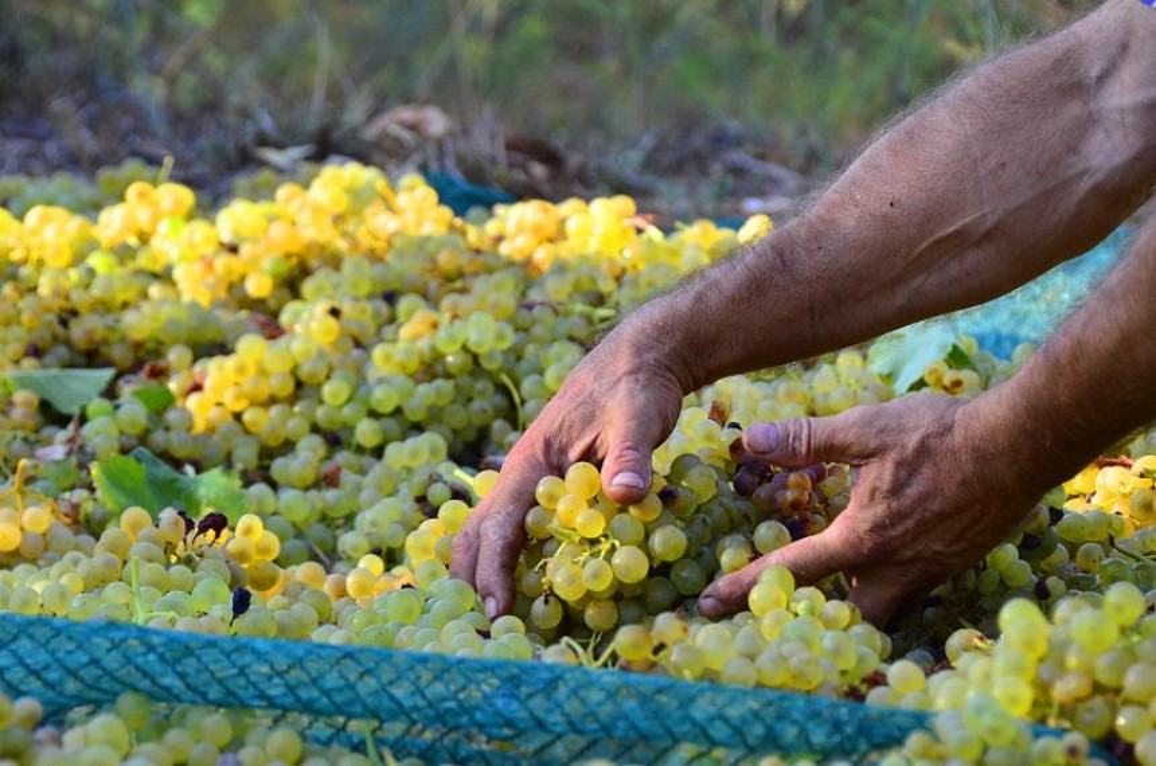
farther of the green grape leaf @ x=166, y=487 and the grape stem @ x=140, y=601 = The green grape leaf.
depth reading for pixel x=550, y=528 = 1.07 meters.
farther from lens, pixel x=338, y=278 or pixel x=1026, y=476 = Pixel x=338, y=278.
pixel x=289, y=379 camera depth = 1.53 meters.
